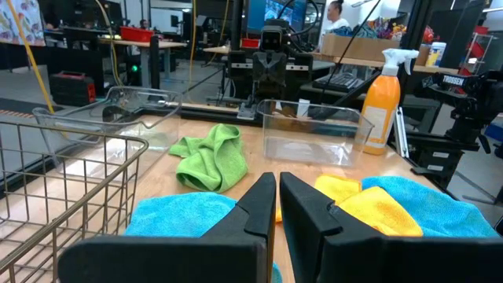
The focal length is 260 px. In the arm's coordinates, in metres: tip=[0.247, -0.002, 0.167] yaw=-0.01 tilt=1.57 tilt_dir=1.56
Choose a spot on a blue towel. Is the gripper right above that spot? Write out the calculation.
Blue towel: at (448, 217)
Where the gripper would land: below the picture
Error right in the picture ≈ 0.285 m
Error up in the picture ≈ 0.211 m
Picture right, in the arm's axes = (cos(yaw), sin(yaw)) = (cos(-0.01), sin(-0.01)) = (1.000, -0.010)
Picture up, in the arm's axes = (-sin(yaw), cos(yaw)) = (0.010, 1.000)
Move = error right × picture right + error up × picture up = 0.285 × (1.000, -0.010) + 0.211 × (0.010, 1.000) = (0.287, 0.208) m
Goal = tip + move = (0.247, -0.002) + (0.287, 0.208) = (0.534, 0.206) m
Distance to move = √(0.287² + 0.208²) = 0.354 m
Lined up (within 0.02 m)? 0.354 ≥ 0.02, so no
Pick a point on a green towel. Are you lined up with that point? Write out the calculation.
Green towel: at (212, 168)
Where the gripper would land: below the picture
Error right in the picture ≈ -0.069 m
Error up in the picture ≈ 0.308 m
Picture right, in the arm's axes = (cos(yaw), sin(yaw)) = (cos(-0.01), sin(-0.01)) = (1.000, -0.010)
Picture up, in the arm's axes = (-sin(yaw), cos(yaw)) = (0.010, 1.000)
Move = error right × picture right + error up × picture up = -0.069 × (1.000, -0.010) + 0.308 × (0.010, 1.000) = (-0.066, 0.309) m
Goal = tip + move = (0.247, -0.002) + (-0.066, 0.309) = (0.181, 0.307) m
Distance to move = √((-0.066)² + 0.309²) = 0.316 m
Lined up (within 0.02 m)? 0.316 ≥ 0.02, so no
